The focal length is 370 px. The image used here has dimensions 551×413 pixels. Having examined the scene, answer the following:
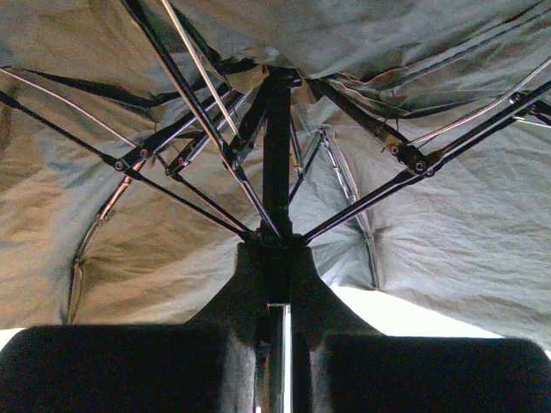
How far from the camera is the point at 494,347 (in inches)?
1.27

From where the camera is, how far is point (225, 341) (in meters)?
0.035

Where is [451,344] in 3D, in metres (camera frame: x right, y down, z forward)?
(0.016, 0.012, 0.033)

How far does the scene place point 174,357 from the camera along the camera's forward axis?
0.106 ft

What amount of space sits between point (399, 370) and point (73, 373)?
28 mm

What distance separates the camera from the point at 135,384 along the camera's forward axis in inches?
1.21

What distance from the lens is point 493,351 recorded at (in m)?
0.032

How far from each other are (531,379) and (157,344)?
0.032 meters

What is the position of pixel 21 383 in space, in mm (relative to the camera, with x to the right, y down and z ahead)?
(-21, 15, 31)

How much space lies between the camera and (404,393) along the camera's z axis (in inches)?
1.18

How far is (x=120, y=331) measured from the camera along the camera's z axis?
0.034 meters

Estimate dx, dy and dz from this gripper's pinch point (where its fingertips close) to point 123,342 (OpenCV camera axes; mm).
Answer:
(-16, -7, -116)

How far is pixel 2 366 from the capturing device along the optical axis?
33 millimetres

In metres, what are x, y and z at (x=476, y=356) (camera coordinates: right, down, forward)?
(0.018, 0.013, 0.032)

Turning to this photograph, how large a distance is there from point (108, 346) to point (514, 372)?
3.5cm

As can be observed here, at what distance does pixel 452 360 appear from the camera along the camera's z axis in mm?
32
